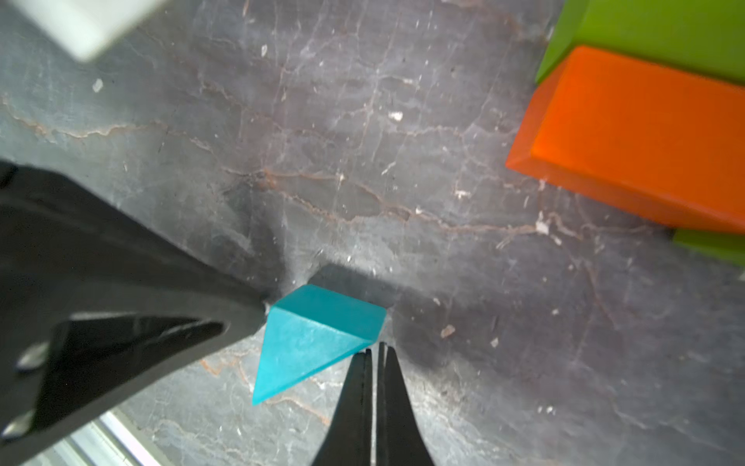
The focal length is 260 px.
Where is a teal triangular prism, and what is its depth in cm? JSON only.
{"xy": [322, 324], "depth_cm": 10.0}
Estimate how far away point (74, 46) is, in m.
0.152
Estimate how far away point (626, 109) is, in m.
0.073
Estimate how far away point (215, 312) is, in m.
0.094
